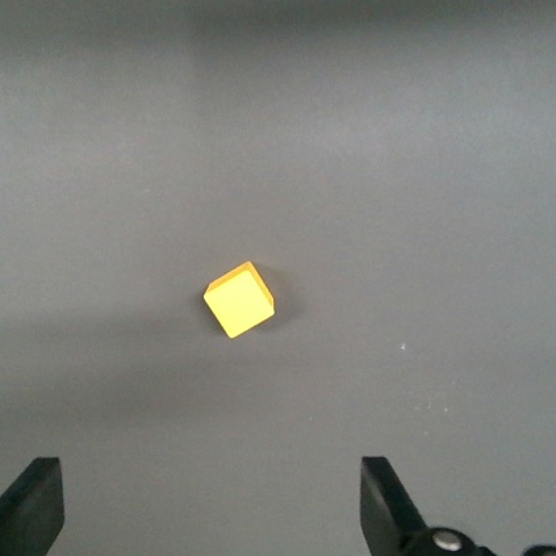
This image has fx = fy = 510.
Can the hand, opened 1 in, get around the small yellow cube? nope
